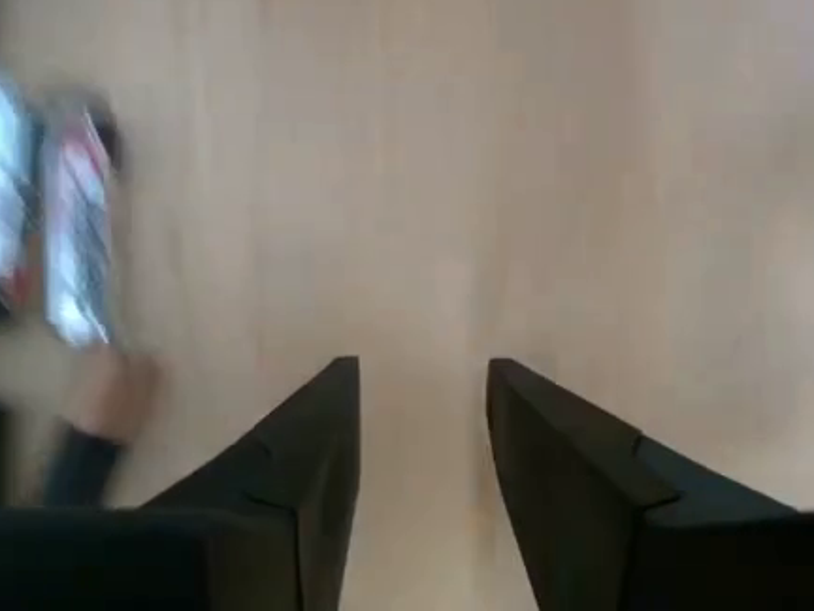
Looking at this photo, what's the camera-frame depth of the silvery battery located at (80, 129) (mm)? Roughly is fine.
Close to 128 mm.

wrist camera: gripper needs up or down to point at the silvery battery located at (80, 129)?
Go up.

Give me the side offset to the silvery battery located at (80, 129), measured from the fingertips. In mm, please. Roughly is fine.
For the silvery battery located at (80, 129): 73 mm left.

